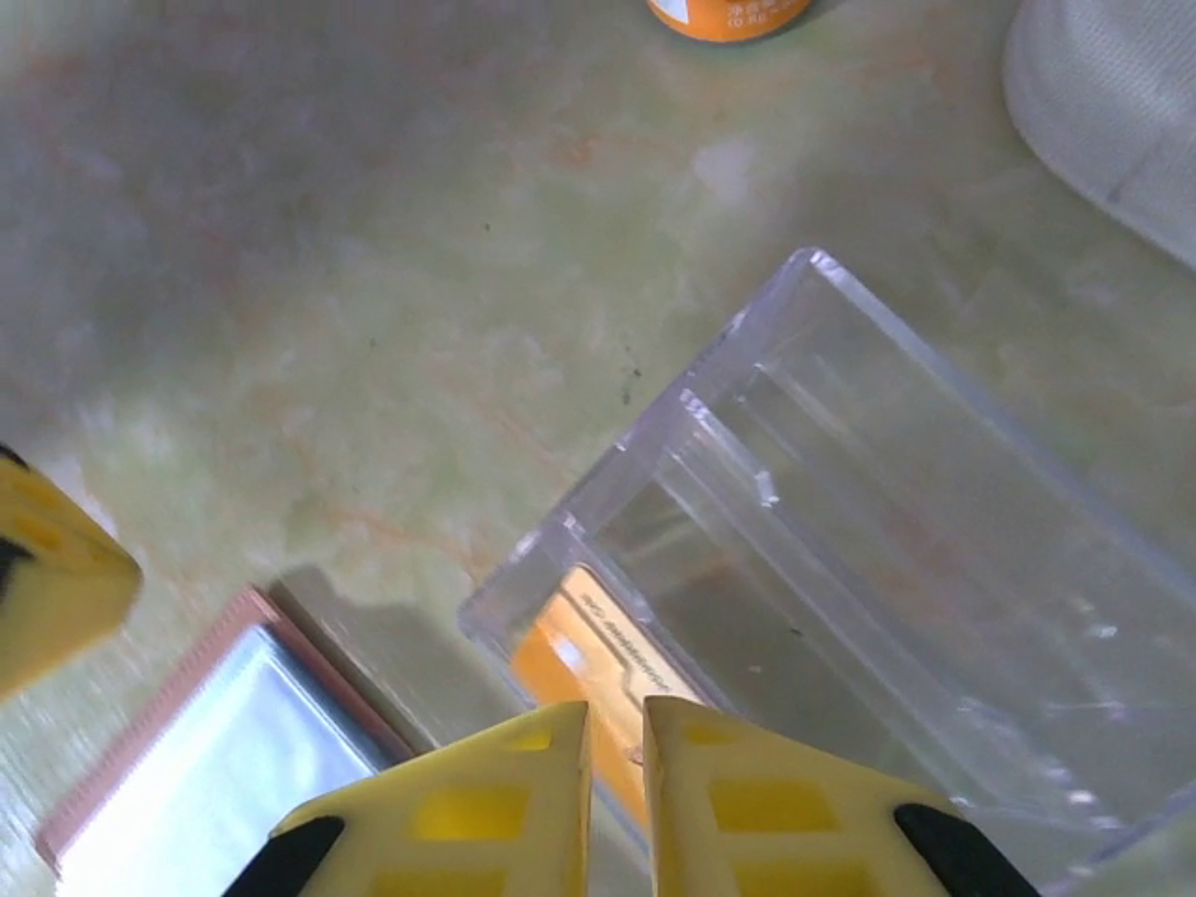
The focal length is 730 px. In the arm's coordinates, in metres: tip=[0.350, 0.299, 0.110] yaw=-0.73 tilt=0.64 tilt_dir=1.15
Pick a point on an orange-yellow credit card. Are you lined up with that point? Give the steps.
Orange-yellow credit card: at (595, 654)
Going straight down, the gripper lands at: (673, 680)
Error right in the image ≈ -0.018 m
Error up in the image ≈ 0.004 m
Image right, in the arm's axes = (cos(yaw), sin(yaw)) = (cos(-0.73), sin(-0.73)) = (0.745, -0.667)
Image up, in the arm's axes = (-sin(yaw), cos(yaw)) = (0.667, 0.745)
Move = error right × image right + error up × image up = -0.018 × (0.745, -0.667) + 0.004 × (0.667, 0.745) = (-0.011, 0.015) m
New position = tip + move = (0.350, 0.299) + (-0.011, 0.015) = (0.339, 0.314) m
Distance to move = √((-0.011)² + 0.015²) = 0.019 m
Lined up (within 0.02 m)? 0.019 < 0.02, so yes
